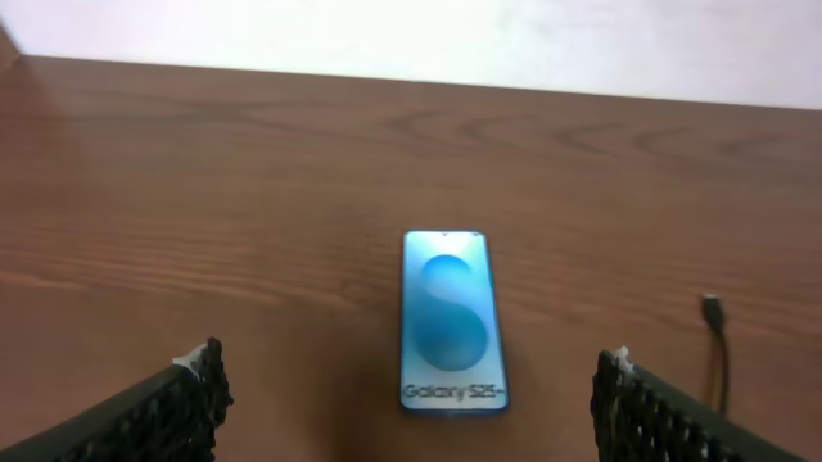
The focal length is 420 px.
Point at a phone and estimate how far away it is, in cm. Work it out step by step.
Pixel: (452, 361)
Edge pixels: (402, 323), (498, 323)
Size in the image = 498 - 402 = 96 px
Real size: about 7.3 cm
Distance = focal length * real size / size in the image = 420 * 7.3 / 96 = 31.9 cm
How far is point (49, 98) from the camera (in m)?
0.502
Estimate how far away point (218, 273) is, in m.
0.347
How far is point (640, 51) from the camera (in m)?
0.515
